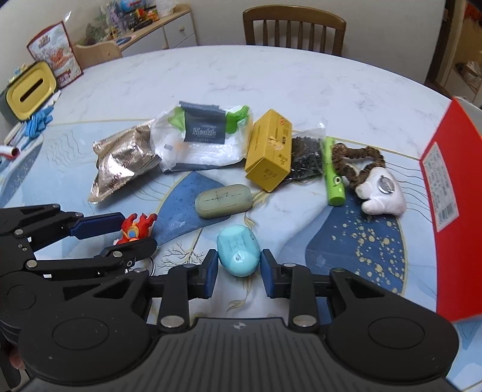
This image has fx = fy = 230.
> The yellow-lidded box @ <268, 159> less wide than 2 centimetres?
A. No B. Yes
A.
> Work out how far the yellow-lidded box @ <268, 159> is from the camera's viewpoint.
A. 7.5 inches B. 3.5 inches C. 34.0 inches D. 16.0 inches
A.
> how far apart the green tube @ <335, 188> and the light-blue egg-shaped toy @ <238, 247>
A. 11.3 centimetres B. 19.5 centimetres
A.
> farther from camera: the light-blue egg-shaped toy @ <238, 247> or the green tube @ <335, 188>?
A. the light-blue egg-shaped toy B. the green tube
B.
